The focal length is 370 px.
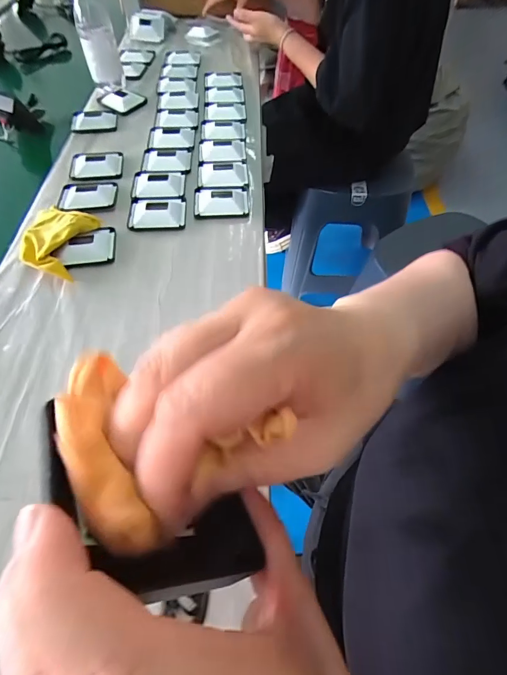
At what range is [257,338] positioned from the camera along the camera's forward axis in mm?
111

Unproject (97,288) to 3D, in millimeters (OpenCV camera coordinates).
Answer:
(-190, -60, 445)

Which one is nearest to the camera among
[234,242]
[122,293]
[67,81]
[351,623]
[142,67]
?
[351,623]

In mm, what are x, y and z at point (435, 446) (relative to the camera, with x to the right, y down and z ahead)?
(110, 66, 220)

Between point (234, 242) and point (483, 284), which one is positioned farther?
point (234, 242)

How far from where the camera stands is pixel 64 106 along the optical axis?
0.961 m

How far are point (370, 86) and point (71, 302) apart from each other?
1.243 metres

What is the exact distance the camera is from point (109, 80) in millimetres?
704

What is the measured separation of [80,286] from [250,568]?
403 millimetres

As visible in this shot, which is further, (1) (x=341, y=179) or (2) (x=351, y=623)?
(1) (x=341, y=179)

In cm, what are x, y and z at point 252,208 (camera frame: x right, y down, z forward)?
(-0.1, -19.2, 54.3)

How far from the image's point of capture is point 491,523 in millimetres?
167

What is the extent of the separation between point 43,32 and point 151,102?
2.302ft

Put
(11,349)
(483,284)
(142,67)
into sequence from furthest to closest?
(142,67)
(11,349)
(483,284)

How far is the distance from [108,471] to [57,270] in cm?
40.3

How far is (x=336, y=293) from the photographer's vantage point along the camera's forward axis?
1.267 metres

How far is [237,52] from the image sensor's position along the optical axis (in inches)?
32.57

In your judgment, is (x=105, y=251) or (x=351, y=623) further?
(x=105, y=251)

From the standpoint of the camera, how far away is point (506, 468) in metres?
0.176

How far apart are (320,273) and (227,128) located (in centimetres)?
67.2

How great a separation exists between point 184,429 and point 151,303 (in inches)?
14.33

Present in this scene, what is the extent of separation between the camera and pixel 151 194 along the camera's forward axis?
1.770ft

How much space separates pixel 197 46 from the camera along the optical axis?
2.834 feet
